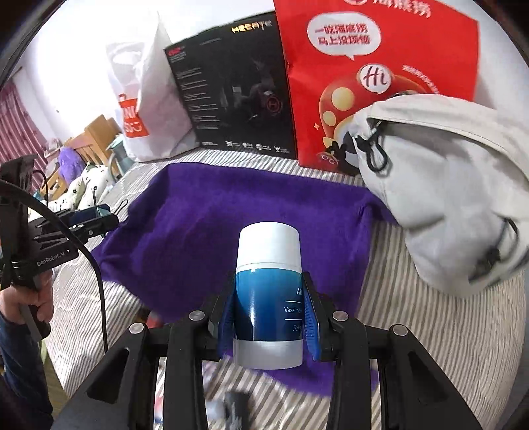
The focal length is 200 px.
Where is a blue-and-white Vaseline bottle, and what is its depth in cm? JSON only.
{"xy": [268, 299], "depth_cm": 8.9}
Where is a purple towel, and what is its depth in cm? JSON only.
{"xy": [173, 253], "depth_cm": 24.9}
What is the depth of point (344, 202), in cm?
22.3
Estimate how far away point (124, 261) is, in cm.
25.0
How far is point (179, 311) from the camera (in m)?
0.201
